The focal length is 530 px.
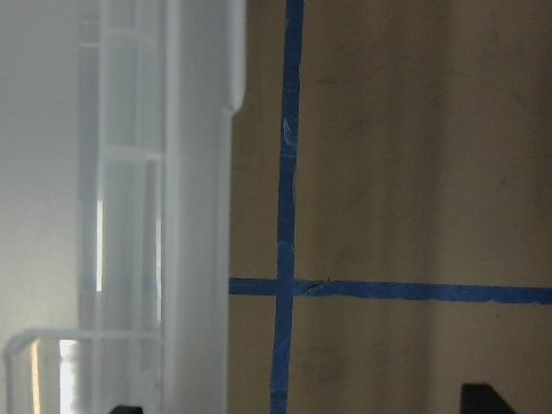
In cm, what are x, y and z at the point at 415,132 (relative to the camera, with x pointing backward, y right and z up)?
(-29.9, 7.8, 4.1)

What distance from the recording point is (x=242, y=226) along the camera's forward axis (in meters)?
0.299

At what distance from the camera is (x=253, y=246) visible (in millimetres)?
300

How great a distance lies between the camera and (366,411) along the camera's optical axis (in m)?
0.312

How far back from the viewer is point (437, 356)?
1.020 feet

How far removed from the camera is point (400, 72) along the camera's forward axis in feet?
0.972

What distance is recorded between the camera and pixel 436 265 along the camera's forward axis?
30.6 centimetres

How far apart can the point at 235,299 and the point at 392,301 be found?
0.297 ft

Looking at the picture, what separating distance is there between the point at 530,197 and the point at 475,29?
0.327 feet

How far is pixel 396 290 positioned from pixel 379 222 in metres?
0.040

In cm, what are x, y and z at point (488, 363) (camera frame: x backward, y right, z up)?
(-31.2, 12.4, -9.1)

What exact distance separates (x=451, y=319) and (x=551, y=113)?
0.424 ft

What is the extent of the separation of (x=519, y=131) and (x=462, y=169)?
0.124 feet

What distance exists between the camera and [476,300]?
0.309 meters

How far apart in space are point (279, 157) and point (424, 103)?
0.282 feet

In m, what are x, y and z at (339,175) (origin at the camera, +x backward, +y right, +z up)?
(-0.299, 0.035, 0.018)

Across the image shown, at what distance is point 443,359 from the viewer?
1.020 feet

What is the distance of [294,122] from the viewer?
0.970ft
